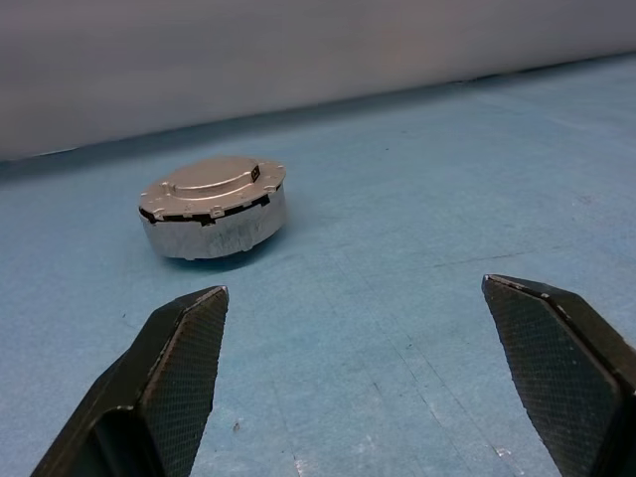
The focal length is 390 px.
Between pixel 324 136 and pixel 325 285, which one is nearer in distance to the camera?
pixel 325 285

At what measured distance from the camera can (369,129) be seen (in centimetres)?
40.6

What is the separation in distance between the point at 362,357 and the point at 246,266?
0.295 feet

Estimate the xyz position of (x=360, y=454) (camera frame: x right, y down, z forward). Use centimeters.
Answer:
(1.4, 7.4, 13.6)

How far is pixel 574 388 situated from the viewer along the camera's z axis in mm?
69

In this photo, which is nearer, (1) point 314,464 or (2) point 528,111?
(1) point 314,464

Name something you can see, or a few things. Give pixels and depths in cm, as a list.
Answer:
- housing (214, 216): 21.7 cm

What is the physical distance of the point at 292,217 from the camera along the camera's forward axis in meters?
0.265

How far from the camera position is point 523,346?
8.6 centimetres

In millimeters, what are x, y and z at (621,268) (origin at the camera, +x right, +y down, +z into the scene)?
(159, 14, 204)

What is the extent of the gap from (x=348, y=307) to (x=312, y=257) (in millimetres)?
45

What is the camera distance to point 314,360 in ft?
0.558

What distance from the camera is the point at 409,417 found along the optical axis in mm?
146

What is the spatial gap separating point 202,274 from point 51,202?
0.617 feet

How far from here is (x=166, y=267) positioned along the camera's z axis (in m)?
0.231

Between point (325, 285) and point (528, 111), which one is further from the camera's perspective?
point (528, 111)

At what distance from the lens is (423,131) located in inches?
15.41

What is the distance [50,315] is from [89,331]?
0.101ft
